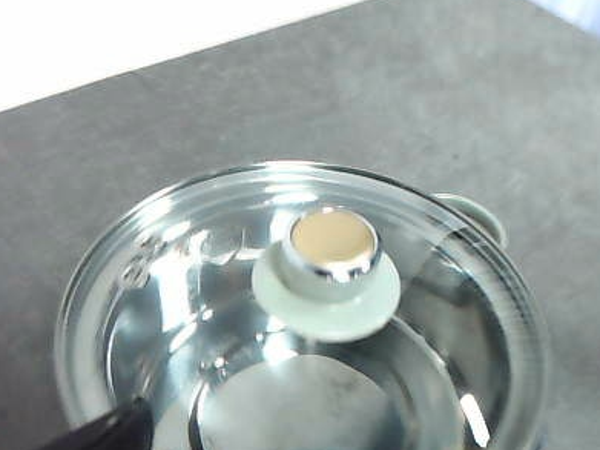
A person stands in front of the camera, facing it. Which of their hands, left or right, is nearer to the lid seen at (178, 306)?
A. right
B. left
A

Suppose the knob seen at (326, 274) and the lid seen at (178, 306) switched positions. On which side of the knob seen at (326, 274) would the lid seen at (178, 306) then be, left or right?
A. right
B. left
A

